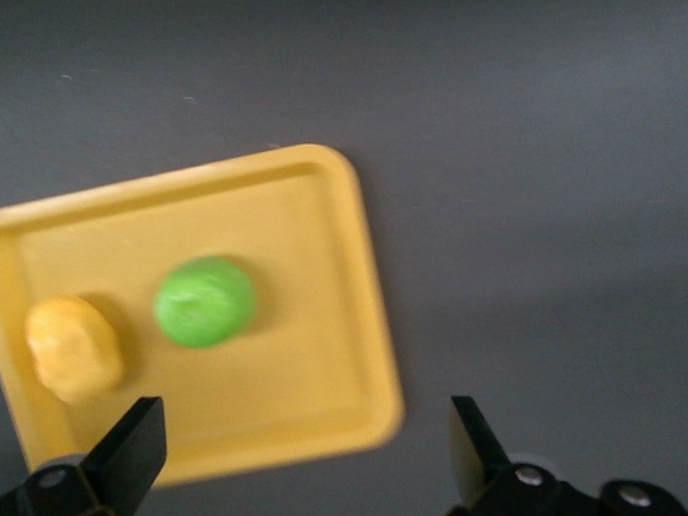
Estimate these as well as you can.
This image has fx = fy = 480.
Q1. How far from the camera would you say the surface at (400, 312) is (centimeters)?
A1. From the lens, the surface at (400, 312) is about 43.1 cm away.

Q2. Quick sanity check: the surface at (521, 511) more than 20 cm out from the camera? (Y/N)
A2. N

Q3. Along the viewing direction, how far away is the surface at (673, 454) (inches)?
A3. The camera is separated from the surface at (673, 454) by 18.2 in.

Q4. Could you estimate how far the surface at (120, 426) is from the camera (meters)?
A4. Along the camera's viewing axis, the surface at (120, 426) is 0.130 m out.

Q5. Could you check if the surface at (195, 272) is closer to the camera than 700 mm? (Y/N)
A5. Y

